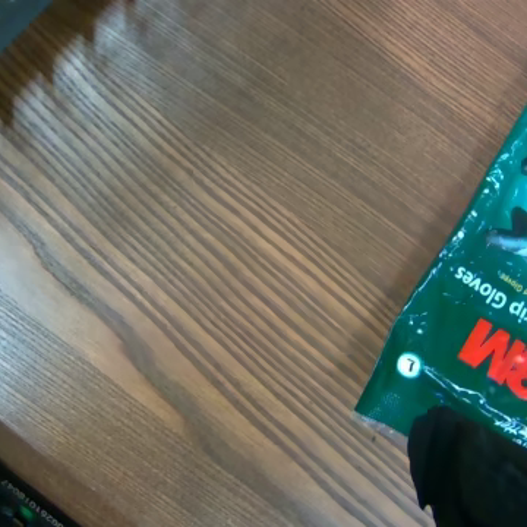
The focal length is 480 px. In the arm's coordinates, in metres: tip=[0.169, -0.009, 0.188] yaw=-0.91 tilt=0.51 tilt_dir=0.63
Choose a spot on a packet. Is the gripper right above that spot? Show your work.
Packet: pixel (520, 328)
Spot straight below the gripper: (187, 335)
Gap right in the image ≈ 0.202 m
Gap up in the image ≈ 0.007 m
Image right, in the arm's axes = (cos(yaw), sin(yaw)) = (cos(-0.91), sin(-0.91)) = (0.614, -0.790)
Image up, in the arm's axes = (-sin(yaw), cos(yaw)) = (0.790, 0.614)
Move = gap right · image right + gap up · image up = 0.202 · (0.614, -0.790) + 0.007 · (0.790, 0.614) = (0.130, -0.155) m
New position = tip + move = (0.169, -0.009) + (0.130, -0.155) = (0.299, -0.164) m
Length of the move = √(0.130² + (-0.155)²) = 0.202 m
Lined up (within 0.02 m)? 0.202 ≥ 0.02, so no
